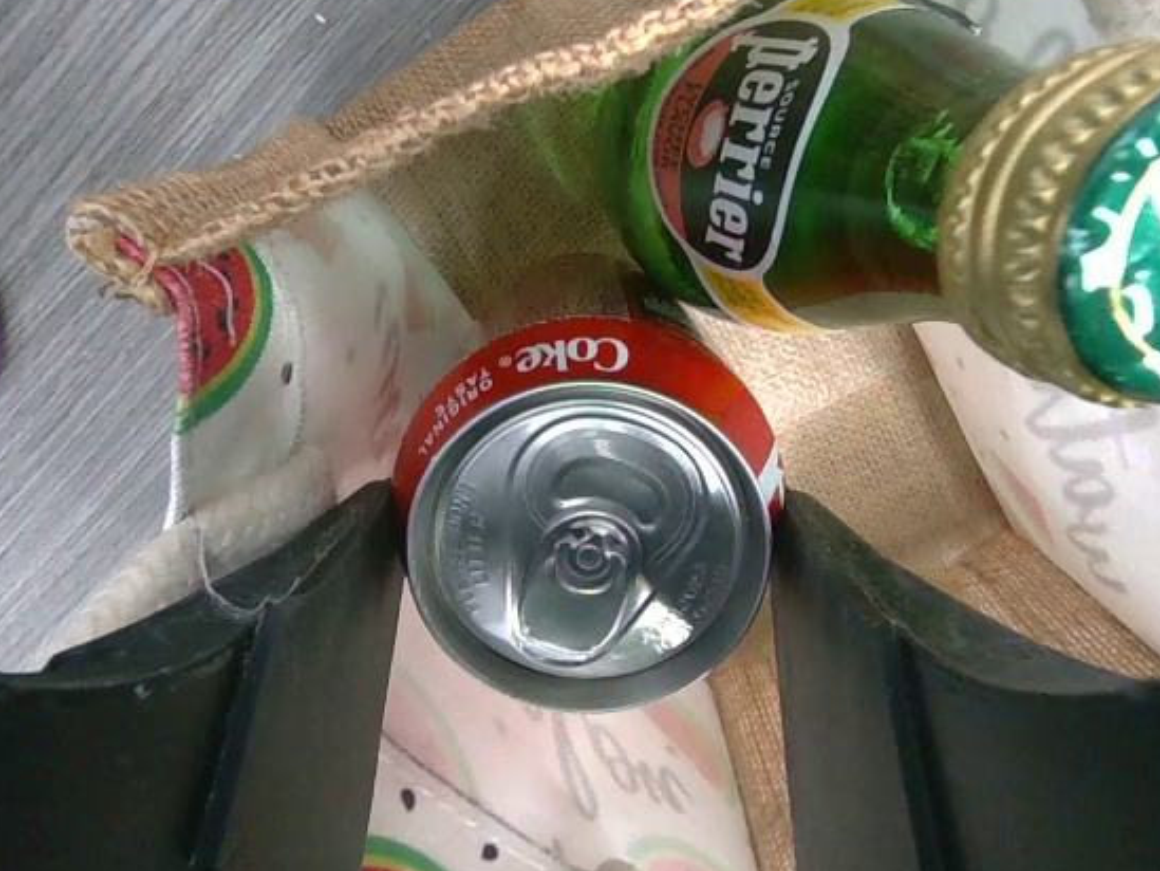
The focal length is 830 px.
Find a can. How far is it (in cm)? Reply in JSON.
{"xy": [586, 480], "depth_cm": 12.4}
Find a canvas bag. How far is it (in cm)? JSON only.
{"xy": [873, 445], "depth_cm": 26.6}
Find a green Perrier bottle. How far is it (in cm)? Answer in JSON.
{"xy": [839, 163], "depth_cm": 9.7}
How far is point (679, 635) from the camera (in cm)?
12.9
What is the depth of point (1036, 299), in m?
0.065
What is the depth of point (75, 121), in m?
0.218
